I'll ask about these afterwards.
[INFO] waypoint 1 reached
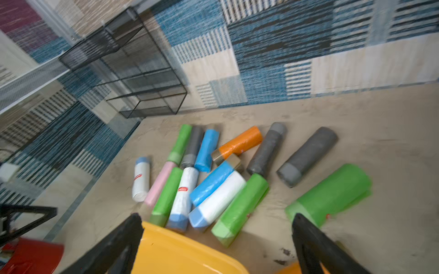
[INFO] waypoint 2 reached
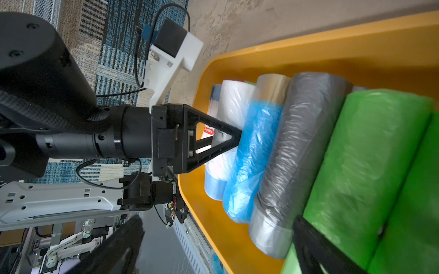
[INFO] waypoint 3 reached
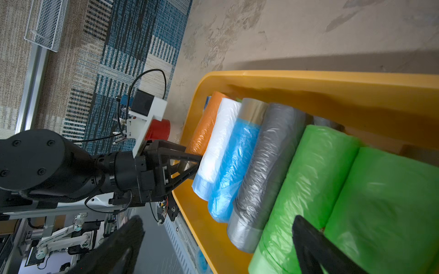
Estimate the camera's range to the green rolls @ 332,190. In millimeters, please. 119 millimeters
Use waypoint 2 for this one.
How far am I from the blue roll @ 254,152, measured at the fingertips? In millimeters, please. 86 millimeters
